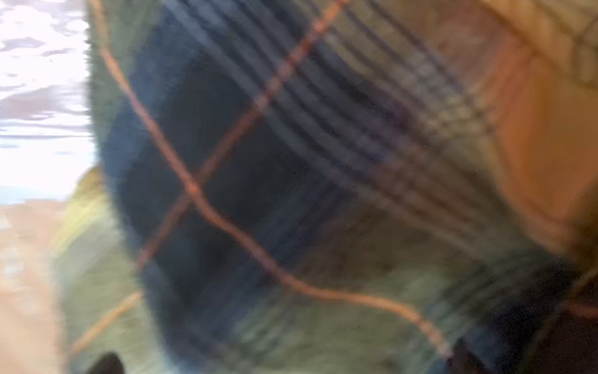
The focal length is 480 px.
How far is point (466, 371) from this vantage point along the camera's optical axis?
0.307ft

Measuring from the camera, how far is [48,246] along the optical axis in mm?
199

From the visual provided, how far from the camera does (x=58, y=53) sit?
6.58 inches

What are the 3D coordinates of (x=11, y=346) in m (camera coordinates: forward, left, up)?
(0.226, 0.129, -0.065)

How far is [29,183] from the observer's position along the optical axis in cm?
19.1

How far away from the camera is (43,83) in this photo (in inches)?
6.82

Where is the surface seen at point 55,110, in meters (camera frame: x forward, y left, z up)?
(0.176, 0.091, 0.027)

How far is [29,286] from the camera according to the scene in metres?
0.210

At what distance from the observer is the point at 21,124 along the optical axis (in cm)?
18.2

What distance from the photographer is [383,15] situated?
0.096 meters

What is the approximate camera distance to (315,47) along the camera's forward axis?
100 mm

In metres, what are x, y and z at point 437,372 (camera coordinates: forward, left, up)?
(0.115, -0.031, -0.037)
